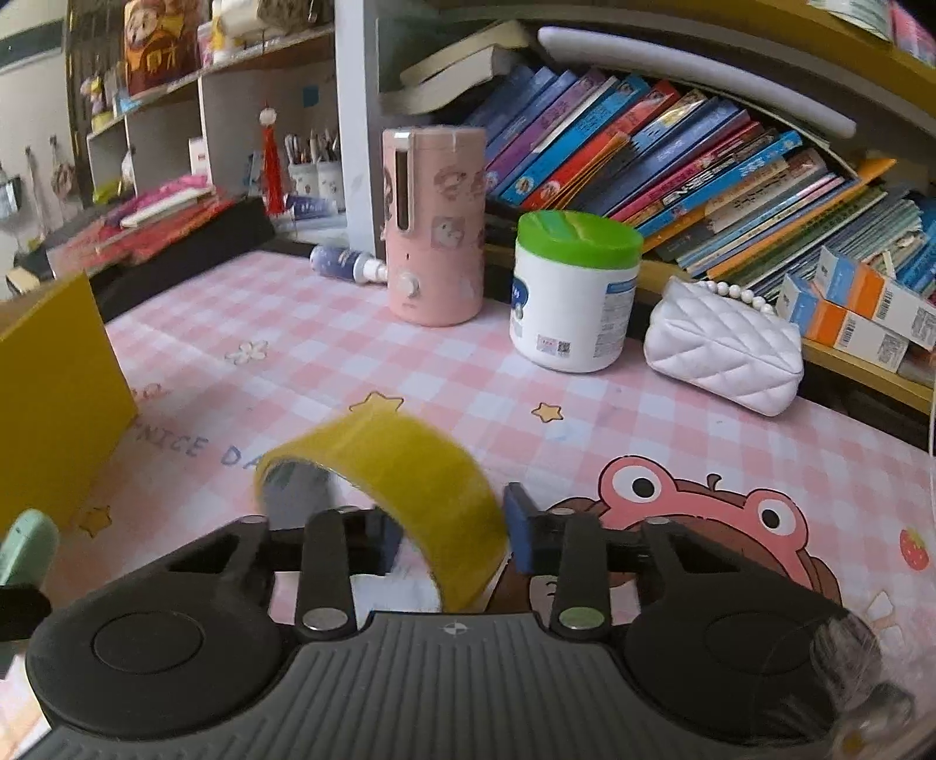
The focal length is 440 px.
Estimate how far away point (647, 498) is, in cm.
21.9
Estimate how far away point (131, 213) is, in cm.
55.4
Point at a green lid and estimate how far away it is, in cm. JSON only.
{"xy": [577, 238], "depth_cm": 26.7}
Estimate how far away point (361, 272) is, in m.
0.427
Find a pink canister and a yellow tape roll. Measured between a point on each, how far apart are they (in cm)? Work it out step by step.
Pink canister: at (433, 167), depth ≈ 28.7 cm
Yellow tape roll: at (414, 473), depth ≈ 12.5 cm
Difference in the image plane ≈ 18.4 cm
Depth difference = 28.7 − 12.5 = 16.2 cm
Distance = √(difference in the image plane² + depth difference²) = √(18.4² + 16.2²) = 24.5 cm
